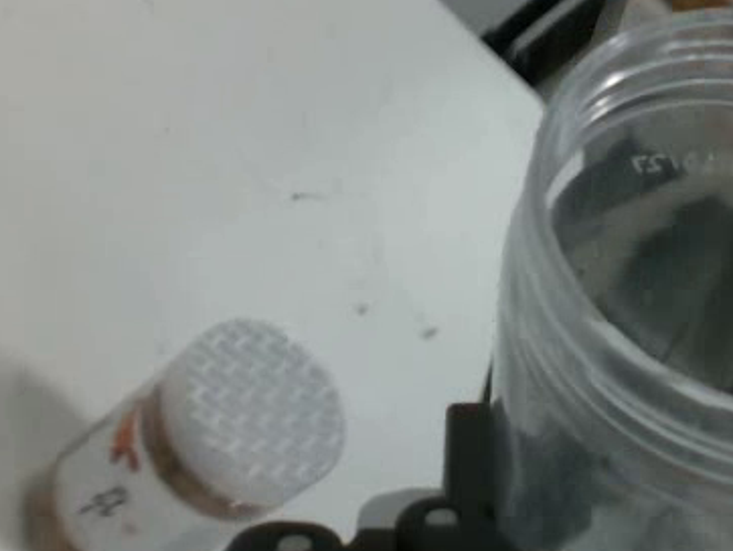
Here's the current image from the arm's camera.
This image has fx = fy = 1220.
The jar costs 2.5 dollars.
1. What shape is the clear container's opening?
Round
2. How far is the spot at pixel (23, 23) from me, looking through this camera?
60.0 centimeters
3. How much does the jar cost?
2.5 dollars
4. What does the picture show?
A small jar with a textured pale lid lies on a white surface near a large open clear container, with black gripper parts at the bottom edge.
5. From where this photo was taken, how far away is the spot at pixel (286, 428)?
41.9 centimeters
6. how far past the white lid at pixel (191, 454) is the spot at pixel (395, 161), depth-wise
33.4 centimeters
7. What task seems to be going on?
Possibly handling containers on a table
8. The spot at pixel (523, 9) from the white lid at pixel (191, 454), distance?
66.1 centimeters
